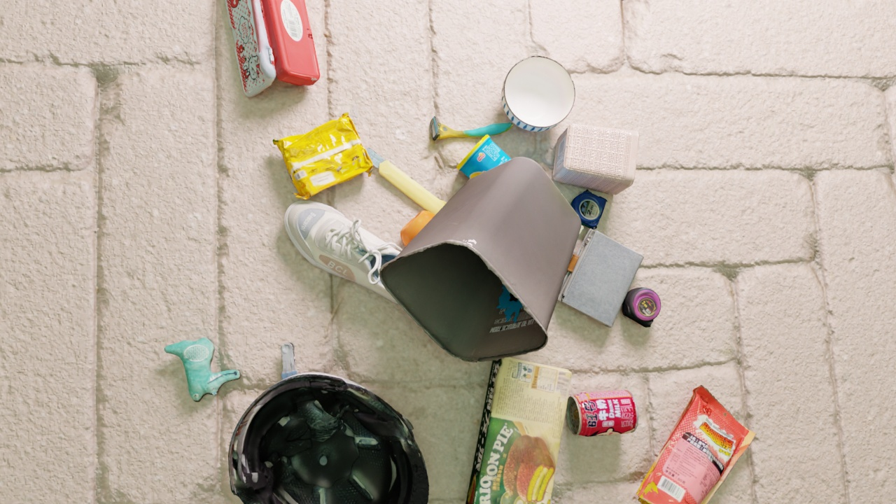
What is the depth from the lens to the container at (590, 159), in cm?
102.5
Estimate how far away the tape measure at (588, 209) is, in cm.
104.5
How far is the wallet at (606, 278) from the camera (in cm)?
102.9
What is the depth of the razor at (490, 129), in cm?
103.0
